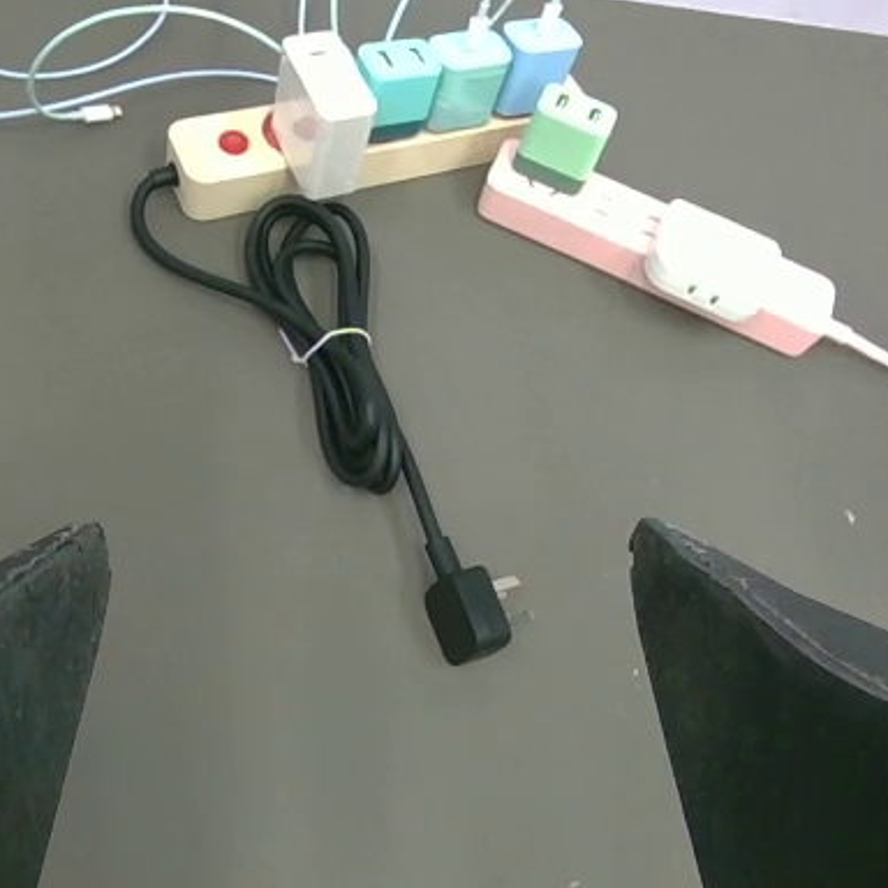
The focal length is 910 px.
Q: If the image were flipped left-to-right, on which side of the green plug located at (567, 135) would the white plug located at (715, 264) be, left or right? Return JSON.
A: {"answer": "left"}
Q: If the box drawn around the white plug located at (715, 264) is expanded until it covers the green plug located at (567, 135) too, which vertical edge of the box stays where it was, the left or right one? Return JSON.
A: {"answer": "right"}
